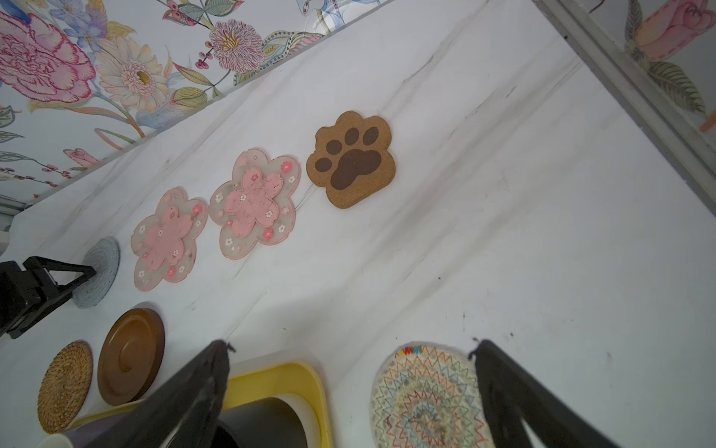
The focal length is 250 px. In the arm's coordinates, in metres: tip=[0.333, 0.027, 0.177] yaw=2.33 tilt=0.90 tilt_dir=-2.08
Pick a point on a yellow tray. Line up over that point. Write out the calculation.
Yellow tray: at (287, 378)
Spot straight below the gripper: (405, 333)
Offset right in the picture ≈ -0.122 m
Offset up in the picture ≈ -0.041 m
Picture right, in the arm's axes = (cos(yaw), sin(yaw)) = (cos(2.33), sin(2.33)) = (-0.688, 0.725)
Picture up, in the arm's axes = (-sin(yaw), cos(yaw)) = (-0.725, -0.688)
Move = offset right × picture right + offset up × picture up = -0.122 × (-0.688, 0.725) + (-0.041) × (-0.725, -0.688) = (0.114, -0.060) m
New position = tip + move = (0.333, 0.027) + (0.114, -0.060) = (0.447, -0.033) m
Length of the move = √(0.114² + (-0.060)²) = 0.129 m
Lined up before moving (within 0.02 m)? 0.129 ≥ 0.02, so no
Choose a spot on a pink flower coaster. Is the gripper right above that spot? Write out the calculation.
Pink flower coaster: at (252, 209)
Spot straight below the gripper: (405, 333)
Offset right in the picture ≈ -0.198 m
Offset up in the picture ≈ 0.145 m
Picture right, in the arm's axes = (cos(yaw), sin(yaw)) = (cos(2.33), sin(2.33)) = (-0.688, 0.725)
Picture up, in the arm's axes = (-sin(yaw), cos(yaw)) = (-0.725, -0.688)
Move = offset right × picture right + offset up × picture up = -0.198 × (-0.688, 0.725) + 0.145 × (-0.725, -0.688) = (0.031, -0.243) m
New position = tip + move = (0.333, 0.027) + (0.031, -0.243) = (0.364, -0.216) m
Length of the move = √(0.031² + (-0.243)²) = 0.245 m
Lined up (within 0.02 m)? 0.245 ≥ 0.02, so no
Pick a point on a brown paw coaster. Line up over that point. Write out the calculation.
Brown paw coaster: at (351, 164)
Spot straight below the gripper: (405, 333)
Offset right in the picture ≈ -0.049 m
Offset up in the picture ≈ 0.179 m
Picture right, in the arm's axes = (cos(yaw), sin(yaw)) = (cos(2.33), sin(2.33)) = (-0.688, 0.725)
Picture up, in the arm's axes = (-sin(yaw), cos(yaw)) = (-0.725, -0.688)
Move = offset right × picture right + offset up × picture up = -0.049 × (-0.688, 0.725) + 0.179 × (-0.725, -0.688) = (-0.096, -0.159) m
New position = tip + move = (0.333, 0.027) + (-0.096, -0.159) = (0.237, -0.132) m
Length of the move = √((-0.096)² + (-0.159)²) = 0.186 m
Lined up before moving (within 0.02 m)? 0.186 ≥ 0.02, so no
